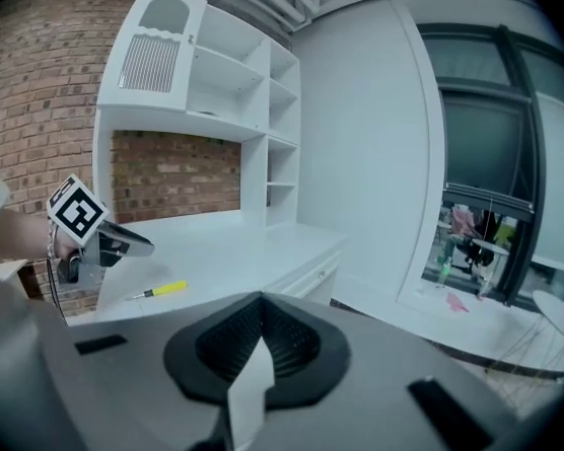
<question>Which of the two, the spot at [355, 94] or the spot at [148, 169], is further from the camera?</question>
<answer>spot at [355, 94]</answer>
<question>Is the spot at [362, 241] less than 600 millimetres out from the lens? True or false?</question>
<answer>false</answer>
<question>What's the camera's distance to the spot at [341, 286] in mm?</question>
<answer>1171</answer>
